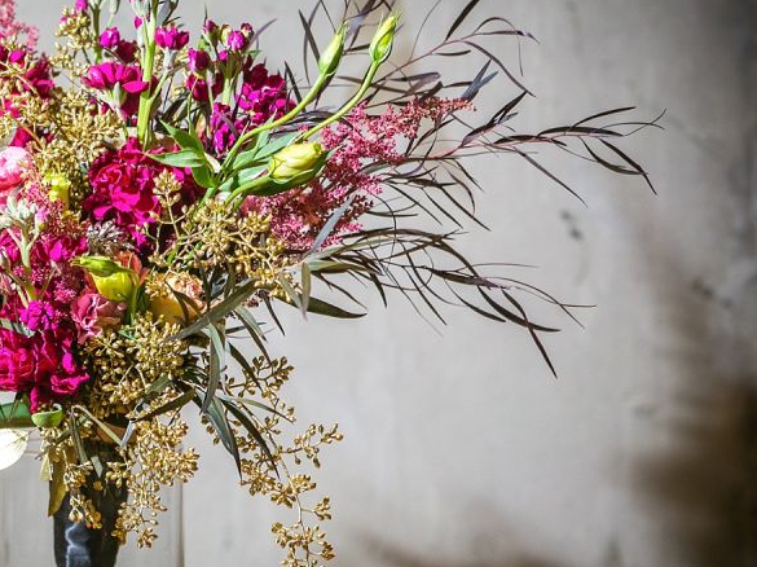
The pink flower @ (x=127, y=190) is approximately 0.053m in width.
